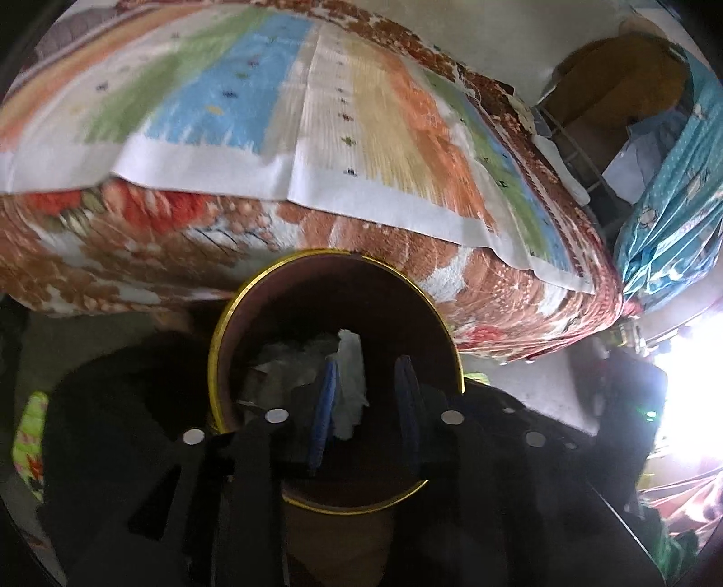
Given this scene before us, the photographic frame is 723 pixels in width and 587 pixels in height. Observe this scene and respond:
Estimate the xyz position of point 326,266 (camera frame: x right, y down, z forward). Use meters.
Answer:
(-0.040, -0.032, 0.278)

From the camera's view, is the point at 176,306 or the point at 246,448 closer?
the point at 246,448

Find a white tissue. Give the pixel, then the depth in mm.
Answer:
(353, 384), 362 mm

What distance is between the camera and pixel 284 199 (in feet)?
0.69

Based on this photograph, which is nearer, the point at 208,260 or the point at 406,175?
the point at 208,260

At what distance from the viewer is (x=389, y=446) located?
303 mm

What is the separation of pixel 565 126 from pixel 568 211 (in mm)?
704

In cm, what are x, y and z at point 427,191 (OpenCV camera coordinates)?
(6.9, -12.0, 28.8)

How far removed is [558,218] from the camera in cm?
59.6

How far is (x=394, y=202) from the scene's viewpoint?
259 millimetres

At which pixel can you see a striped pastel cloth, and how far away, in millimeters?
(316, 113), 266 millimeters

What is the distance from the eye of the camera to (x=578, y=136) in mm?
849

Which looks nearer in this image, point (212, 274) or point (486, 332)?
point (212, 274)

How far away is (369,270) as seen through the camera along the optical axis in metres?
0.29

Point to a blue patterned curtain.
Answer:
[668, 203]

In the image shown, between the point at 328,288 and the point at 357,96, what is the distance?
30.3 centimetres

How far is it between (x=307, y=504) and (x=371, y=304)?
0.24 metres

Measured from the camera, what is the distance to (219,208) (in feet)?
0.65

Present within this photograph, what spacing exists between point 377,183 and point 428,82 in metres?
0.69

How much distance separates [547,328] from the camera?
51.8 cm
